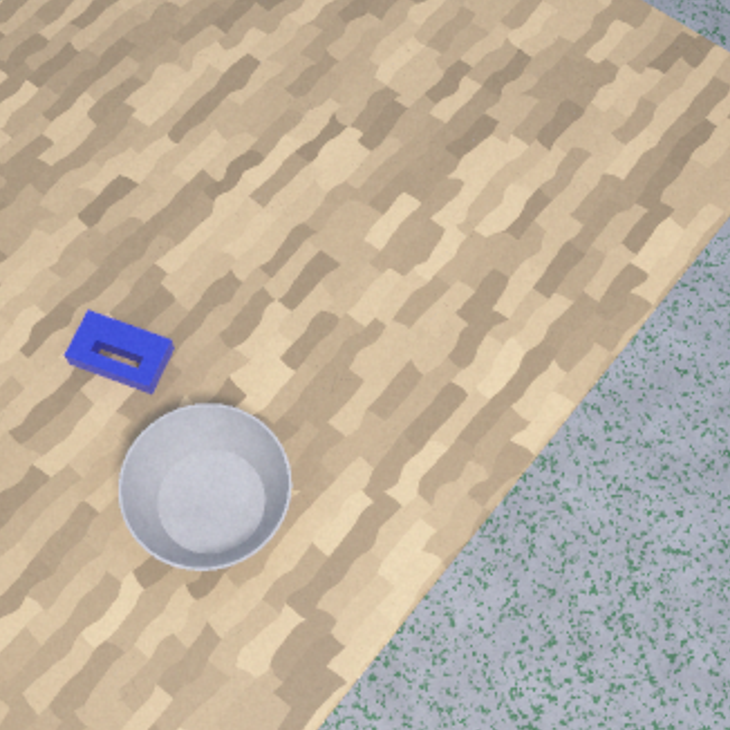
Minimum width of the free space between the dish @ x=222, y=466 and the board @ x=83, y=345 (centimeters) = 4.2 cm
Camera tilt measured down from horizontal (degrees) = 66°
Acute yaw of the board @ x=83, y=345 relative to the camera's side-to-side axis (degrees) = 20°
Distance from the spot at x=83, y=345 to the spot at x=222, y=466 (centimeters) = 12.5 cm
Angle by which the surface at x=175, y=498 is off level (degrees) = 0°
